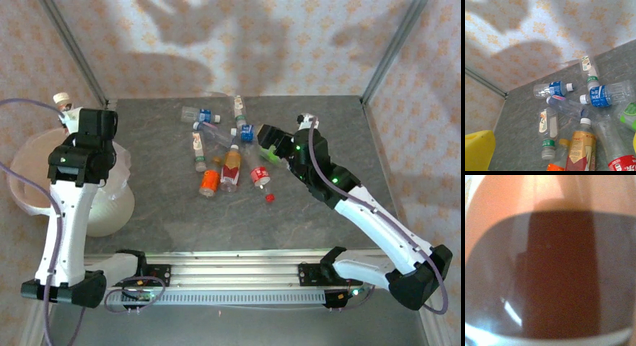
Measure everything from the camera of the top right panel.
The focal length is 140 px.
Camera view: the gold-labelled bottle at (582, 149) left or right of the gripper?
Right.
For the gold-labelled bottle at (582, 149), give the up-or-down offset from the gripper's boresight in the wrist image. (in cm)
22.0 centimetres down.
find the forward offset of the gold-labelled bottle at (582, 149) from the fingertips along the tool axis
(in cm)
16.7 centimetres.
